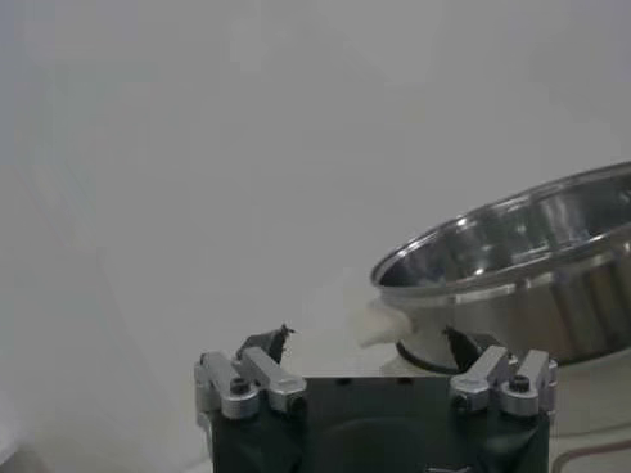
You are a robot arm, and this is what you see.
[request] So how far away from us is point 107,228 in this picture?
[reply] 64.0 centimetres
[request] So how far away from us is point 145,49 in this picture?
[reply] 62.6 centimetres
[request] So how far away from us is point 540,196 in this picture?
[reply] 47.1 centimetres
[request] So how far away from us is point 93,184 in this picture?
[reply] 63.2 centimetres
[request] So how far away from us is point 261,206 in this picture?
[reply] 67.0 centimetres
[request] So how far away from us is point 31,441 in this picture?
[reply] 65.6 centimetres
